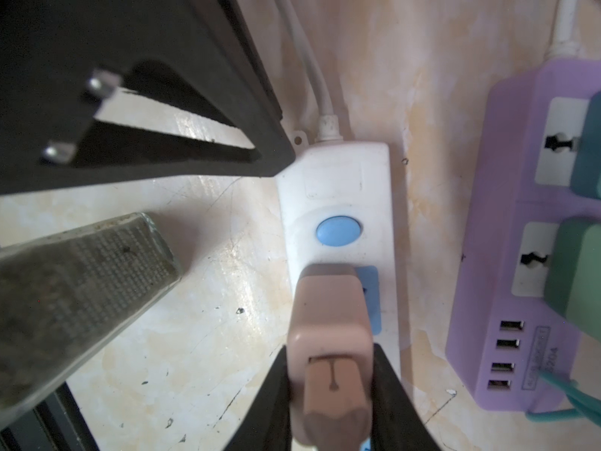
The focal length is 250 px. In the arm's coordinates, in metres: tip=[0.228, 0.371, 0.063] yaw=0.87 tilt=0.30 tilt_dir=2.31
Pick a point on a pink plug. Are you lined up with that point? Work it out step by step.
Pink plug: at (329, 312)
Where the gripper would land: (323, 287)
Error right in the image: about 0.000 m
Error up in the image: about 0.023 m (as if seen from straight overhead; perspective puts the point's pixel below the landing spot)
Image right, in the arm's axes = (cos(yaw), sin(yaw)) = (cos(0.87), sin(0.87)) = (0.645, 0.764)
Image up, in the arm's axes = (-sin(yaw), cos(yaw)) = (-0.764, 0.645)
Move = error right * image right + error up * image up = 0.000 * (0.645, 0.764) + 0.023 * (-0.764, 0.645) = (-0.018, 0.015) m
New position = tip + move = (0.228, 0.371) + (-0.018, 0.015) = (0.210, 0.386) m
Distance to move = sqrt((-0.018)^2 + 0.015^2) = 0.023 m
Lined up (within 0.02 m)? 0.023 >= 0.02, so no
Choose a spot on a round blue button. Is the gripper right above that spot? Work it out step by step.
Round blue button: at (338, 231)
Where the gripper would land: (323, 287)
Error right in the image: about 0.006 m
Error up in the image: about 0.040 m
Image right, in the arm's axes = (cos(yaw), sin(yaw)) = (cos(0.87), sin(0.87)) = (0.645, 0.764)
Image up, in the arm's axes = (-sin(yaw), cos(yaw)) = (-0.764, 0.645)
Move = error right * image right + error up * image up = 0.006 * (0.645, 0.764) + 0.040 * (-0.764, 0.645) = (-0.027, 0.030) m
New position = tip + move = (0.228, 0.371) + (-0.027, 0.030) = (0.201, 0.401) m
Distance to move = sqrt((-0.027)^2 + 0.030^2) = 0.040 m
Lined up (within 0.02 m)? 0.040 >= 0.02, so no
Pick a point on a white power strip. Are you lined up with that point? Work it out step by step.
White power strip: at (339, 183)
Where the gripper would land: (323, 287)
Error right in the image: about 0.006 m
Error up in the image: about 0.059 m
Image right, in the arm's axes = (cos(yaw), sin(yaw)) = (cos(0.87), sin(0.87)) = (0.645, 0.764)
Image up, in the arm's axes = (-sin(yaw), cos(yaw)) = (-0.764, 0.645)
Move = error right * image right + error up * image up = 0.006 * (0.645, 0.764) + 0.059 * (-0.764, 0.645) = (-0.041, 0.043) m
New position = tip + move = (0.228, 0.371) + (-0.041, 0.043) = (0.187, 0.414) m
Distance to move = sqrt((-0.041)^2 + 0.043^2) = 0.059 m
Lined up (within 0.02 m)? 0.059 >= 0.02, so no
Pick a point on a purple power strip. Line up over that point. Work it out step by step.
Purple power strip: at (499, 234)
Where the gripper would land: (323, 287)
Error right in the image: about 0.082 m
Error up in the image: about 0.036 m
Image right, in the arm's axes = (cos(yaw), sin(yaw)) = (cos(0.87), sin(0.87)) = (0.645, 0.764)
Image up, in the arm's axes = (-sin(yaw), cos(yaw)) = (-0.764, 0.645)
Move = error right * image right + error up * image up = 0.082 * (0.645, 0.764) + 0.036 * (-0.764, 0.645) = (0.025, 0.086) m
New position = tip + move = (0.228, 0.371) + (0.025, 0.086) = (0.253, 0.457) m
Distance to move = sqrt(0.025^2 + 0.086^2) = 0.090 m
Lined up before the move (within 0.02 m)? 0.090 >= 0.02, so no
